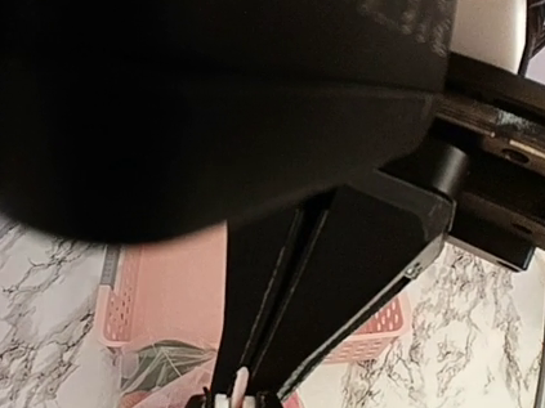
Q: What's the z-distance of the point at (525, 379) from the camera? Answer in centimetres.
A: Estimated at 42.3 centimetres.
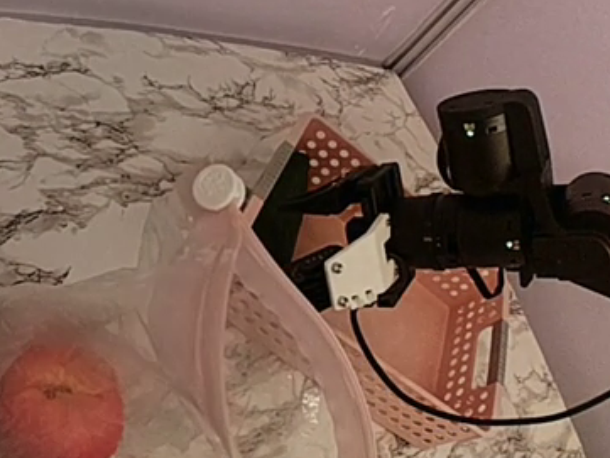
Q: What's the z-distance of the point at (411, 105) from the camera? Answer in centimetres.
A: Estimated at 86.4 centimetres.
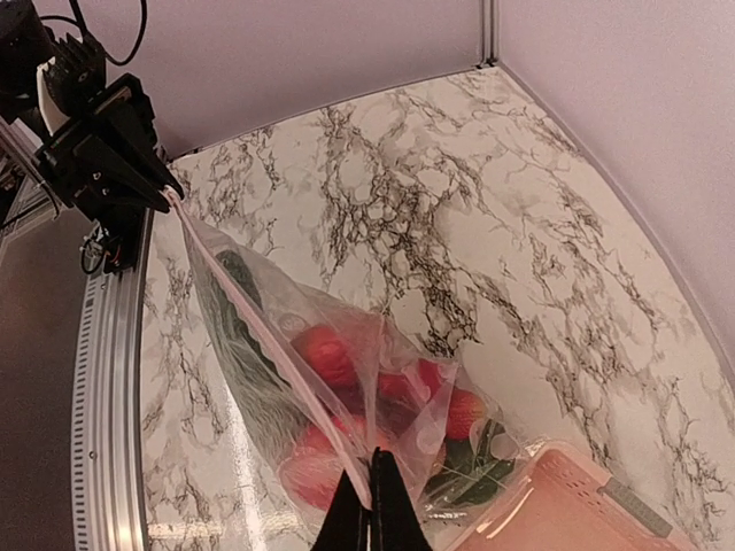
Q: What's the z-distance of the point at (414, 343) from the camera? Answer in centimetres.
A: Estimated at 42.3 centimetres.
